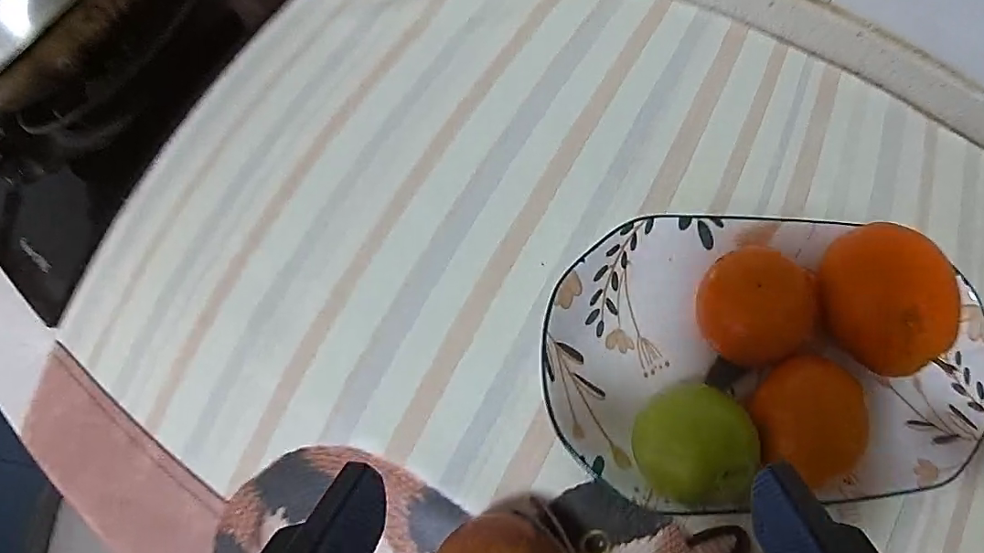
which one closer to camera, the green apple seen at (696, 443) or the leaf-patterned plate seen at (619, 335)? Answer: the green apple
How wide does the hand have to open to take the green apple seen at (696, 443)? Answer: about 5.7 centimeters
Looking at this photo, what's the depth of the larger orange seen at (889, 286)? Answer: about 23.7 centimeters
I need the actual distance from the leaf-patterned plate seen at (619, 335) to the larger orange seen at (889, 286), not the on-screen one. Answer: about 14.3 centimeters
